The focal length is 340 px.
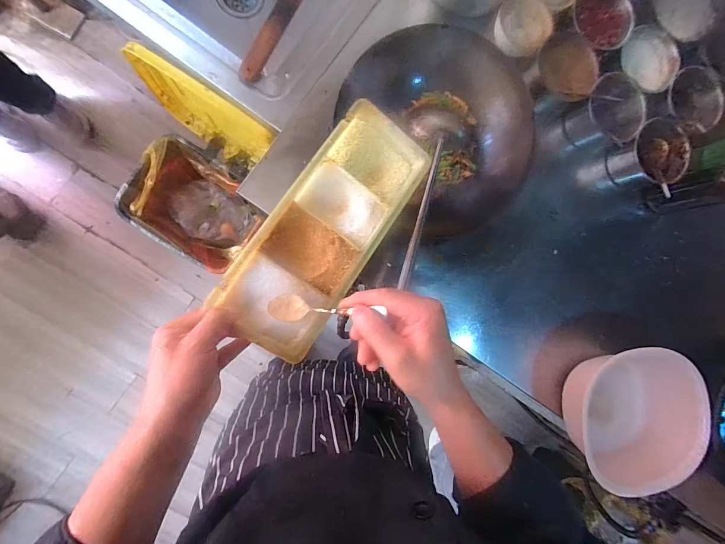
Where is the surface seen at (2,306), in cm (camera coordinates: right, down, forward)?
(-133.8, 12.6, 124.5)

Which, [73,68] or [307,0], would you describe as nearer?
[307,0]

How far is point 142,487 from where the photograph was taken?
0.289 meters

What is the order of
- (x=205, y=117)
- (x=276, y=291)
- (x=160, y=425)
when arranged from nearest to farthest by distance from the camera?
1. (x=160, y=425)
2. (x=276, y=291)
3. (x=205, y=117)

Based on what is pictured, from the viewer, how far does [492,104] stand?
0.620 meters

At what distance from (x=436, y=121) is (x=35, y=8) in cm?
165.9

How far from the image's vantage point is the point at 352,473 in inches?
13.09

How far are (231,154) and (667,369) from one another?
1.117 m

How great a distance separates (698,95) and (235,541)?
3.431ft

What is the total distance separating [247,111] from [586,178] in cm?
74.2

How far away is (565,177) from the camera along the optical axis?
2.360ft

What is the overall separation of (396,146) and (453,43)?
0.277 m

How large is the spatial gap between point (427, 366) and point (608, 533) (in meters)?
1.529

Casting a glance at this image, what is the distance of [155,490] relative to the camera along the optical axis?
30.2 centimetres

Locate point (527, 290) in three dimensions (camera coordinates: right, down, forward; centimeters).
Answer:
(34.4, 3.9, 69.9)

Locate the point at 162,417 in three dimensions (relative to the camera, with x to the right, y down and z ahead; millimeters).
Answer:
(-176, 128, 295)

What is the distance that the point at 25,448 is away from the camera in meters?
1.242

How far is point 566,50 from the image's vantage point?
0.625 meters

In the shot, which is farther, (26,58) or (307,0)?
(26,58)

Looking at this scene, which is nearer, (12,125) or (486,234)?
(486,234)

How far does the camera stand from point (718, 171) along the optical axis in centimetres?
62.2

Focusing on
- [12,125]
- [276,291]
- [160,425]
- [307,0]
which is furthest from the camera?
[12,125]

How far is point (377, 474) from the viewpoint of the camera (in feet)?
1.084
